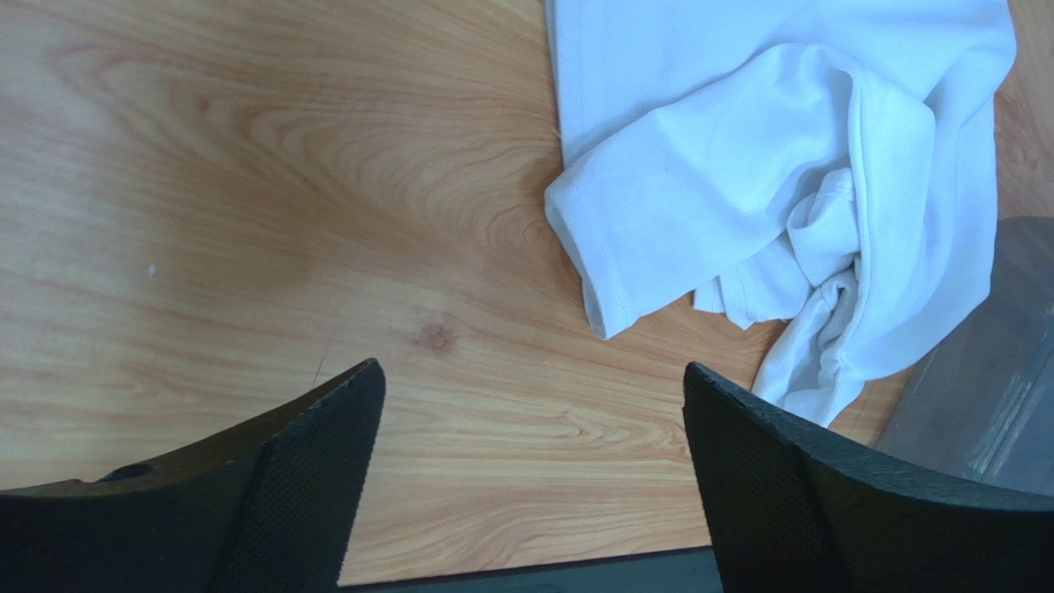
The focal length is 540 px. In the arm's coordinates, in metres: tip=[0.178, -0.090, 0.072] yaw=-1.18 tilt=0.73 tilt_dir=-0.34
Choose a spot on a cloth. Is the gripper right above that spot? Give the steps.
Cloth: pixel (774, 186)
Going straight down, the gripper lands at: (440, 296)
Offset right in the picture ≈ 0.165 m
Offset up in the picture ≈ 0.034 m
Picture right, in the arm's axes = (cos(yaw), sin(yaw)) = (cos(-1.18), sin(-1.18)) = (0.381, -0.925)
Picture up, in the arm's axes = (-sin(yaw), cos(yaw)) = (0.925, 0.381)
Move = offset right * picture right + offset up * picture up = 0.165 * (0.381, -0.925) + 0.034 * (0.925, 0.381) = (0.094, -0.140) m
New position = tip + move = (0.178, -0.090) + (0.094, -0.140) = (0.272, -0.230) m
Distance to move = sqrt(0.094^2 + (-0.140)^2) = 0.169 m
Lined up (within 0.02 m)? 0.169 >= 0.02, so no
